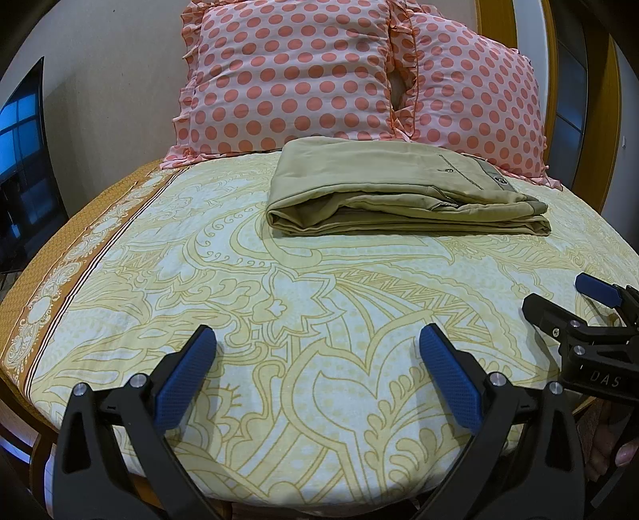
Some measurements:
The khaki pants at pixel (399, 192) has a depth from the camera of 18.2 centimetres.
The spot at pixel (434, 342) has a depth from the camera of 9.5 centimetres.
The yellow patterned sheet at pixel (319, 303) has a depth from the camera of 13.7 centimetres.
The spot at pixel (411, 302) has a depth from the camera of 13.6 centimetres.
